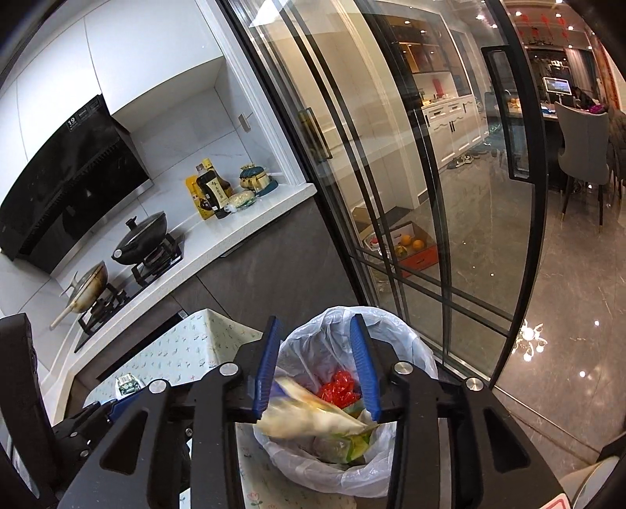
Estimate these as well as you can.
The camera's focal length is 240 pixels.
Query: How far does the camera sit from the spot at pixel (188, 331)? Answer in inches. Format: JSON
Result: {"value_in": 20.9}
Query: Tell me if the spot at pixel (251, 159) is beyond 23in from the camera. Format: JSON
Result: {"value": true}
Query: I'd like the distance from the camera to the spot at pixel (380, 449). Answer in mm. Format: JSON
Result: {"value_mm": 279}
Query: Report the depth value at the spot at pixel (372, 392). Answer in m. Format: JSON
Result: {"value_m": 0.074}
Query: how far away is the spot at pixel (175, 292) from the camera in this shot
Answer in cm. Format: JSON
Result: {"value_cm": 74.5}
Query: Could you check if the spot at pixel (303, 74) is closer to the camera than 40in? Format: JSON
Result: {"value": true}
